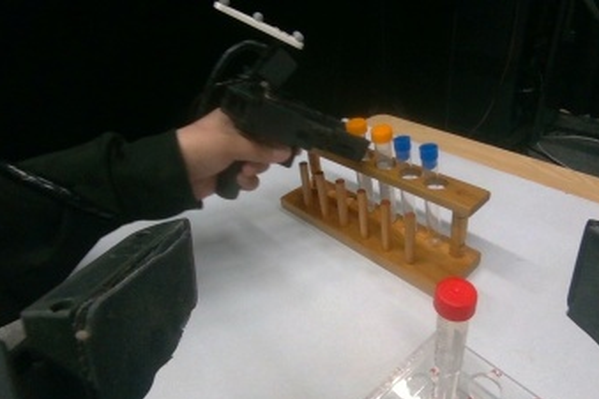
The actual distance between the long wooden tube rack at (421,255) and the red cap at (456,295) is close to 19.2 centimetres.
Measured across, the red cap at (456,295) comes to 1.9 centimetres.
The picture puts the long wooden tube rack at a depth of 37.9 centimetres.
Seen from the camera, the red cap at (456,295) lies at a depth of 18.9 centimetres.
